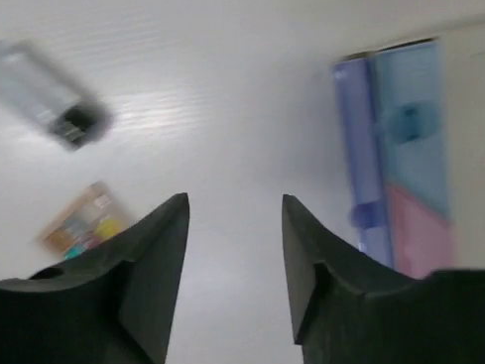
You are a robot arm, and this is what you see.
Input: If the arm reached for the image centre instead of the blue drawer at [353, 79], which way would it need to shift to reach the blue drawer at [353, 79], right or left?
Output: right
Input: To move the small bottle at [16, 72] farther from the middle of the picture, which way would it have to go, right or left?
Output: left
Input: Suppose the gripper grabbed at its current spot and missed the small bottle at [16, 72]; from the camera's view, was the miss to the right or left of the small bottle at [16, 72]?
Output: right
